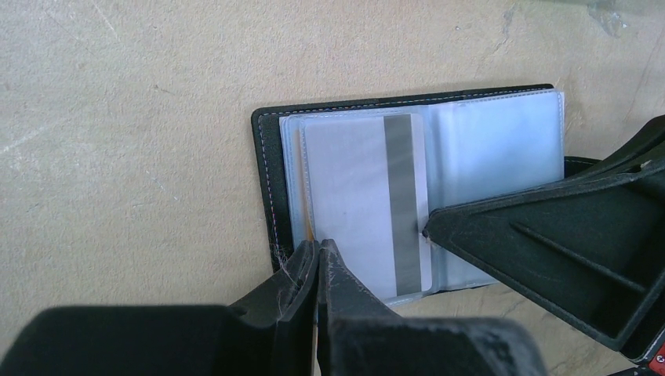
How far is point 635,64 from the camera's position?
0.748 ft

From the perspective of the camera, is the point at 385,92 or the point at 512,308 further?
the point at 512,308

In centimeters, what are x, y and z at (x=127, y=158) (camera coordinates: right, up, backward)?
(-8.4, 1.3, -13.3)

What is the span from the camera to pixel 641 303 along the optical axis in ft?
0.387

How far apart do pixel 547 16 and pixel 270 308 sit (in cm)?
23.0

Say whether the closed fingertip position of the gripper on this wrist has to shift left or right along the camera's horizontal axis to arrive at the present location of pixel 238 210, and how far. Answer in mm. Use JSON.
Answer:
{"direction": "left", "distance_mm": 36}

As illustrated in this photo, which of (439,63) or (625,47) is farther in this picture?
(625,47)

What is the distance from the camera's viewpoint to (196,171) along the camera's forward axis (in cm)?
14.2

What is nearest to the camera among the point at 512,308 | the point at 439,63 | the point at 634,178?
the point at 634,178

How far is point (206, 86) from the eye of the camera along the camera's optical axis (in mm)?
141

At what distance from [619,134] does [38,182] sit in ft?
1.061

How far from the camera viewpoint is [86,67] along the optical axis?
0.127 m

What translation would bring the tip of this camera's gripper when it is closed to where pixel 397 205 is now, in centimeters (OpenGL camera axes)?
(3.6, 1.8, -0.9)

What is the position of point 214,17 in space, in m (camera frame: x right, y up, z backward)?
(-0.052, 0.073, -0.140)

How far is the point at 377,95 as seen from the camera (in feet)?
0.548

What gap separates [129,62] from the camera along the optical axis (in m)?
0.131

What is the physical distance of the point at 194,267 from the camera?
144mm

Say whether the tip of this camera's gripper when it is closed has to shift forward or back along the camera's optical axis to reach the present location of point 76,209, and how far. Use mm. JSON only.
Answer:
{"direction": "back", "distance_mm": 20}

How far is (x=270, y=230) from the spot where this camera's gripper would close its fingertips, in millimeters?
24

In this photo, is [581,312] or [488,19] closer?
[581,312]

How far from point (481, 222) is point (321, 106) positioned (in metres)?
0.088

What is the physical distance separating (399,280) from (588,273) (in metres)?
0.076

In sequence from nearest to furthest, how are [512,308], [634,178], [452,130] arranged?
1. [634,178]
2. [452,130]
3. [512,308]

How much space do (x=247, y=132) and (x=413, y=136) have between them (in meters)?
0.075

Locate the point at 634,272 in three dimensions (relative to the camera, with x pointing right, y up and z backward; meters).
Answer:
(0.111, -0.030, -0.125)

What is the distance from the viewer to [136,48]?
0.132 m

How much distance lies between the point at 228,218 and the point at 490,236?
0.370ft
